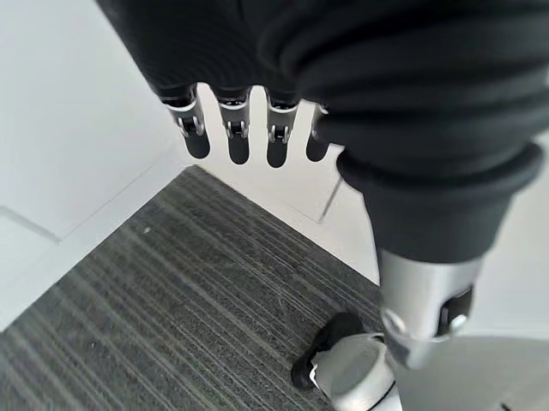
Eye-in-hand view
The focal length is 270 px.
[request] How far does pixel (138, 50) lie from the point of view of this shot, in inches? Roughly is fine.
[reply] Along the camera's viewing axis, pixel (138, 50) is 3 inches out.
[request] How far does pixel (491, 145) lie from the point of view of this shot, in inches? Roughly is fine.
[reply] Along the camera's viewing axis, pixel (491, 145) is 2 inches out.
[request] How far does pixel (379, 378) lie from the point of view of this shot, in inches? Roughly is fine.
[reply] Along the camera's viewing axis, pixel (379, 378) is 10 inches out.
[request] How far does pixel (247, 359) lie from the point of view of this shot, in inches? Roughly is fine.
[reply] Along the camera's viewing axis, pixel (247, 359) is 23 inches out.
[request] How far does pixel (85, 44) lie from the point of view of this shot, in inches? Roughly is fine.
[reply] Along the camera's viewing axis, pixel (85, 44) is 17 inches out.
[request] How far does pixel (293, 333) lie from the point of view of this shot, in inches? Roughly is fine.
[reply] Along the camera's viewing axis, pixel (293, 333) is 24 inches out.
